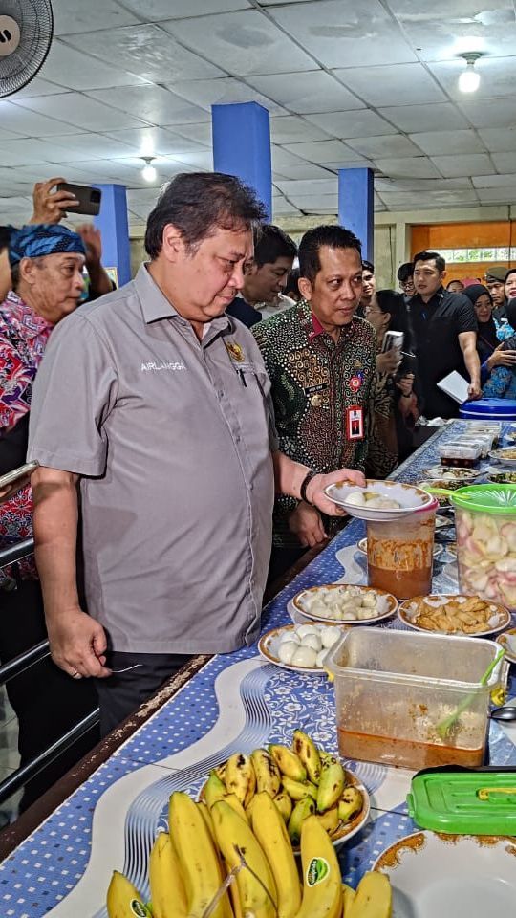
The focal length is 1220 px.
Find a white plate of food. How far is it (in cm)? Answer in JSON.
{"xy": [343, 825], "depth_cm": 163.4}
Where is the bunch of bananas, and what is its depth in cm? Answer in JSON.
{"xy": [289, 785], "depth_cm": 165.9}
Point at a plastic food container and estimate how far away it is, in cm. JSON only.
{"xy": [412, 697], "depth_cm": 174.8}
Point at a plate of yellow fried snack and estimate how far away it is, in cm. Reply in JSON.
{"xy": [454, 615], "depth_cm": 218.4}
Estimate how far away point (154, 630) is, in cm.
228.3
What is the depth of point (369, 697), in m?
1.777
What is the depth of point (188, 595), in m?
2.277
